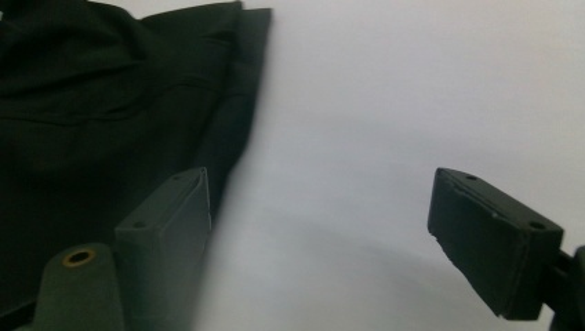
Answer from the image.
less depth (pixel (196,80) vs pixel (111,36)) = pixel (196,80)
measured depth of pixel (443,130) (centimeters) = 16
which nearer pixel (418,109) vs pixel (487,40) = pixel (418,109)
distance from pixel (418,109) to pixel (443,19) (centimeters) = 10
